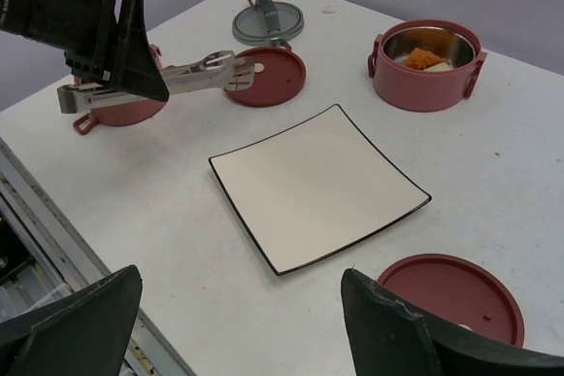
the square plate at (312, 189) z-depth: 19.9 inches
the red disc lid at (452, 288) approach depth from the fingertips: 5.3 inches
the square plate lateral side relative to the gripper: right
required lateral move for the red disc lid at (452, 288): right
